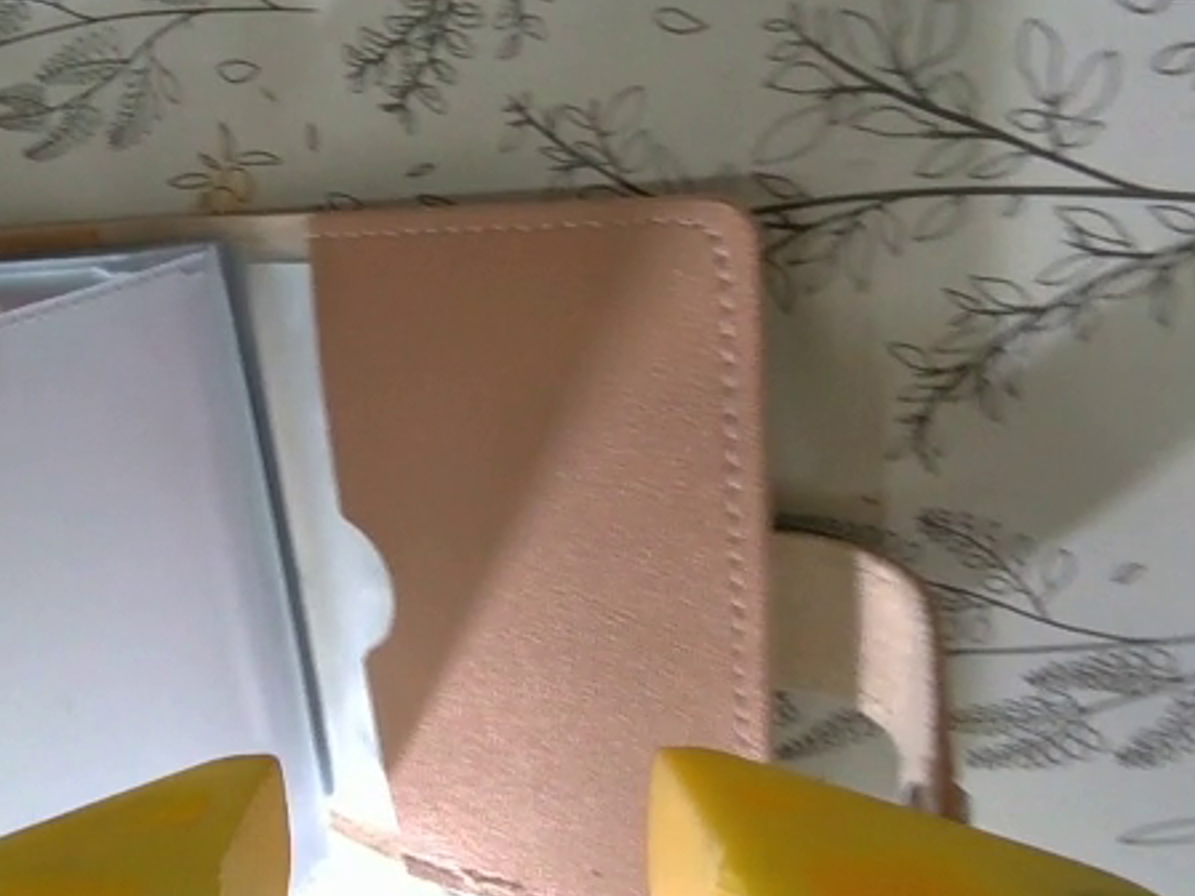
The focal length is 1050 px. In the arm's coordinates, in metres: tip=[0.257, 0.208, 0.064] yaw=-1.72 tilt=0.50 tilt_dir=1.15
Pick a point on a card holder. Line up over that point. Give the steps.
Card holder: at (529, 542)
Spot straight below the gripper: (621, 603)
Gap right in the image ≈ -0.013 m
Gap up in the image ≈ 0.005 m
Image right, in the arm's axes = (cos(yaw), sin(yaw)) = (cos(-1.72), sin(-1.72)) = (-0.149, -0.989)
Image up, in the arm's axes = (-sin(yaw), cos(yaw)) = (0.989, -0.149)
Move = gap right * image right + gap up * image up = -0.013 * (-0.149, -0.989) + 0.005 * (0.989, -0.149) = (0.007, 0.012) m
New position = tip + move = (0.257, 0.208) + (0.007, 0.012) = (0.264, 0.220) m
Length of the move = sqrt(0.007^2 + 0.012^2) = 0.014 m
Lined up before the move (within 0.02 m)? 0.014 < 0.02, so yes
